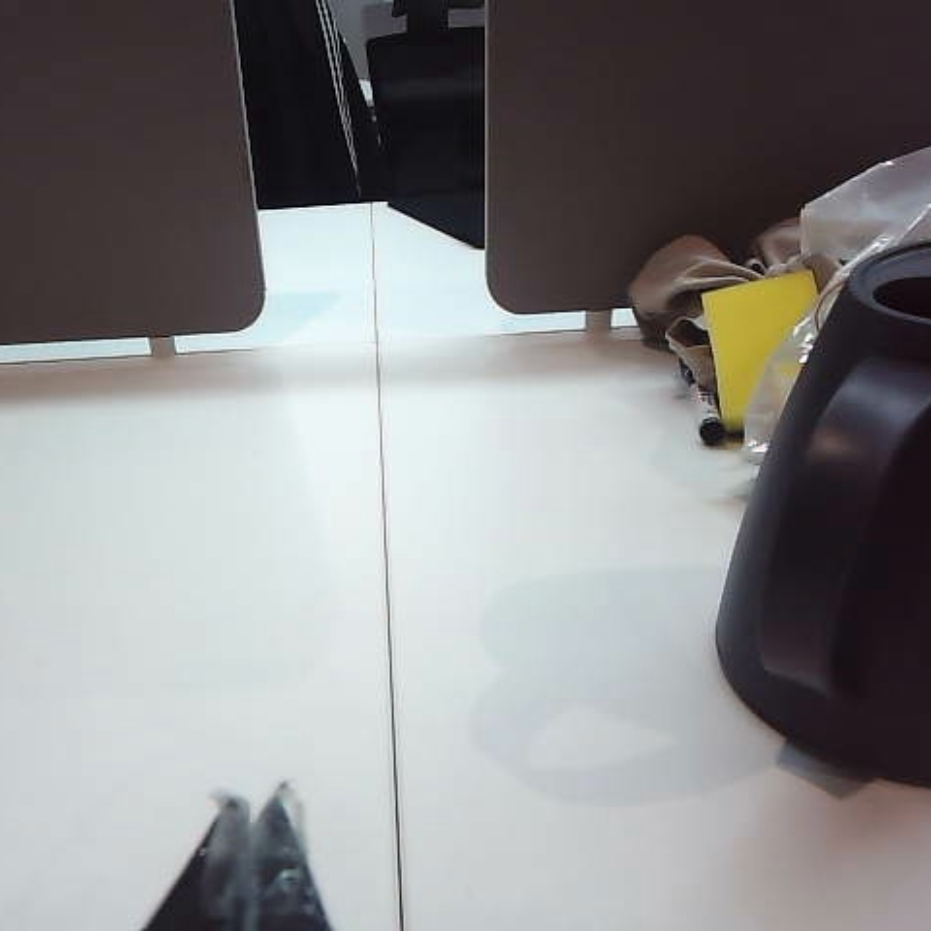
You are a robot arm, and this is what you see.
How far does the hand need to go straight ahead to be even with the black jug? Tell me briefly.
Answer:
The black jug is 0.162 meters ahead.
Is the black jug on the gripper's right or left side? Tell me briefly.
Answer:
It's right for the black jug.
